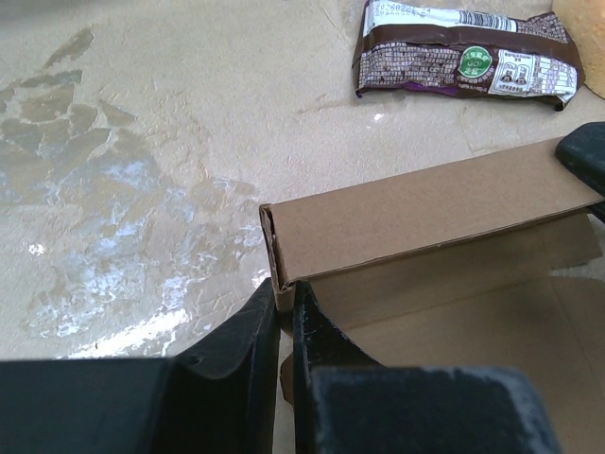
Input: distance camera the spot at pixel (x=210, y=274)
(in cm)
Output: About 17.7 cm.
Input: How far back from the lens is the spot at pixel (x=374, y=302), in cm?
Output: About 17.2 cm.
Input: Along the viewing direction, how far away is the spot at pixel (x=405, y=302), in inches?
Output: About 6.8 in.
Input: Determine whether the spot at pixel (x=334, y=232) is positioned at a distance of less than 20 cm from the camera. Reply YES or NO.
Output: YES.
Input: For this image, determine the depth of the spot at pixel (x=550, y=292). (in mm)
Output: About 178 mm.
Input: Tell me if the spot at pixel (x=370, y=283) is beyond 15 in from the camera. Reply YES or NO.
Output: NO.
